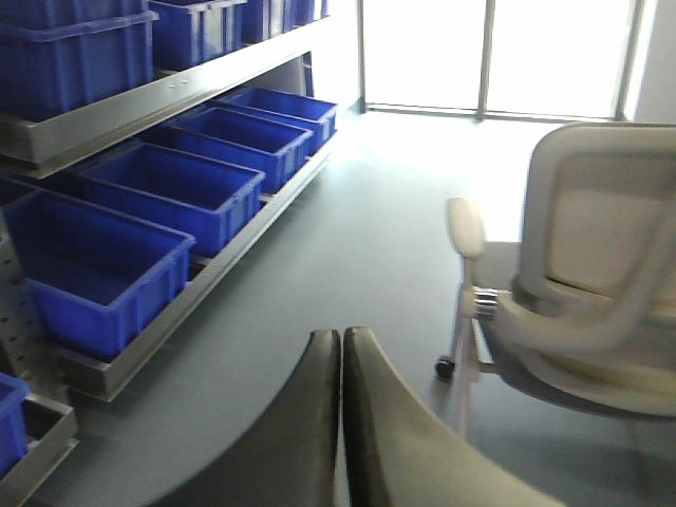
which one is more distant pixel [258, 269] or pixel [18, 401]
=> pixel [258, 269]
Calculate the distance from pixel [296, 191] to pixel [149, 141].
=> approx. 0.6 m
Ranking pixel [605, 307] and pixel [149, 141] by distance from the camera, which comes out farther?
=> pixel [149, 141]
What's the distance from my viewpoint to pixel [373, 116]?
=> approx. 3.9 m
How far into the scene is pixel [296, 191], counting from the camera?
=> approx. 2.3 m
Pixel [18, 401] from pixel [605, 307], distance?
=> approx. 0.9 m
